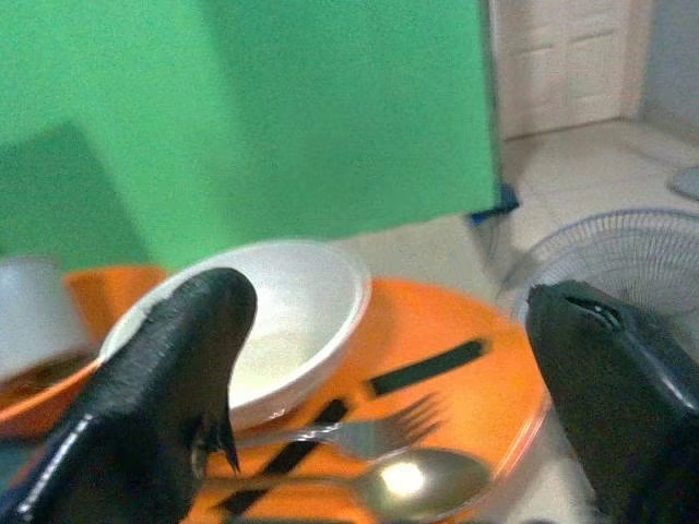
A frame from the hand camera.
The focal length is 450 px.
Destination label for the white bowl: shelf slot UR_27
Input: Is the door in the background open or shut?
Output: The door in the background looks shut.
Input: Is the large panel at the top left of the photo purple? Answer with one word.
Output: No
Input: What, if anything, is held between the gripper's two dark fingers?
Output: Nothing
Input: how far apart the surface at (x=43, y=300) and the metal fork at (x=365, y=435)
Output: 26.3 cm.
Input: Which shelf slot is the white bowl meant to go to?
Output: The white bowl is meant to go to shelf slot UR_27.
